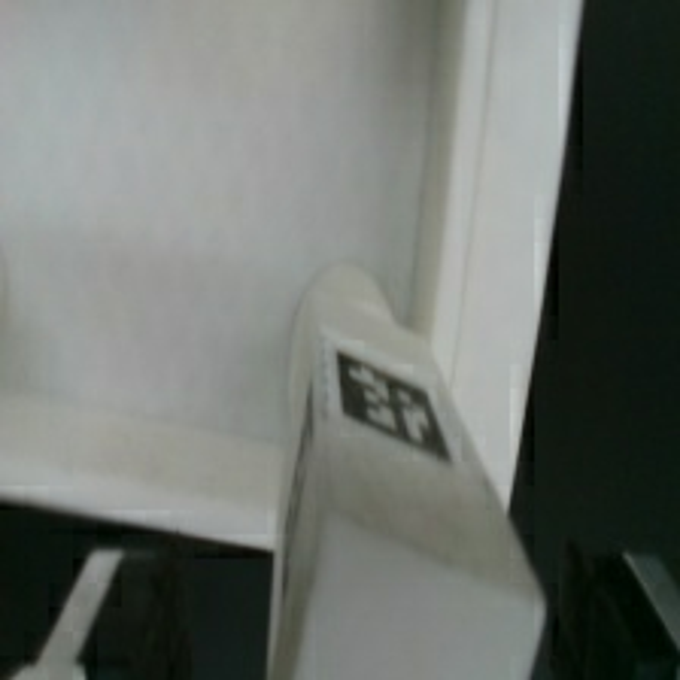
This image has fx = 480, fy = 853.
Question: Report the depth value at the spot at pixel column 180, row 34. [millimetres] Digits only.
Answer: 132

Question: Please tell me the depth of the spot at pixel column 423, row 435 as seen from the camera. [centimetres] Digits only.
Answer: 8.7

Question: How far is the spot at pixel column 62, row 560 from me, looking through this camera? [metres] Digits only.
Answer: 0.155

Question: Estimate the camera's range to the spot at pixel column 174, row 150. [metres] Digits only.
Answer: 0.136

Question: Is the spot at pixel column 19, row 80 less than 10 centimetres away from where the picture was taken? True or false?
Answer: False.

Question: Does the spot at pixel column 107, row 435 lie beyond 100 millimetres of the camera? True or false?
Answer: True.

